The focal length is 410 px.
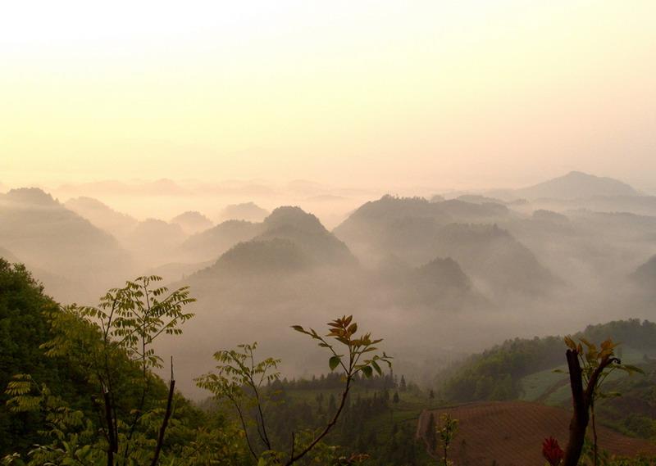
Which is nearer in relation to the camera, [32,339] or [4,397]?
[4,397]

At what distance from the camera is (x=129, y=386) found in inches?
1181

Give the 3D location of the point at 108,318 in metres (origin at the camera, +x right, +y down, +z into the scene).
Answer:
(-6.09, 2.39, 11.37)

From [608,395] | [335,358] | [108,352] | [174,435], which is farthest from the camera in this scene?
[174,435]

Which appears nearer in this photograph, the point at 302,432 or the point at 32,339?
the point at 302,432

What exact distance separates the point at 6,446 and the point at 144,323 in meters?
16.1

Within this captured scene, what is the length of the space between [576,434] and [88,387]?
32.8m

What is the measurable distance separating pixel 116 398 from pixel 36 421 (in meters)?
3.93

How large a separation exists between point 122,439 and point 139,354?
2217 millimetres

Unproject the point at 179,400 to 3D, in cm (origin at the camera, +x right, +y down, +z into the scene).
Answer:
(-1109, 1247, 3052)

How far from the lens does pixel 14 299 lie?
2950cm

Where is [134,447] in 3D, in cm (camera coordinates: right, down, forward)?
(-555, 615, 1173)

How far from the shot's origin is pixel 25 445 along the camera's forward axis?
20703 mm

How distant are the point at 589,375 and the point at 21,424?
26.4 m

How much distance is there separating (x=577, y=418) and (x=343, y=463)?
18.4 feet

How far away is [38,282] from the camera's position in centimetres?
4569

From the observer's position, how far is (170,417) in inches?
568

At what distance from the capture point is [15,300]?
29.7 meters

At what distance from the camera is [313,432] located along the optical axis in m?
14.5

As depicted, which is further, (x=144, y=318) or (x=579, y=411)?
(x=144, y=318)

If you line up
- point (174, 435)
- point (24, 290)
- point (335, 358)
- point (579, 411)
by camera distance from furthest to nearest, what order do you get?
point (24, 290)
point (174, 435)
point (335, 358)
point (579, 411)

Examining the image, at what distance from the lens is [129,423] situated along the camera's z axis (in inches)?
1017

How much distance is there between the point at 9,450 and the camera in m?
20.5
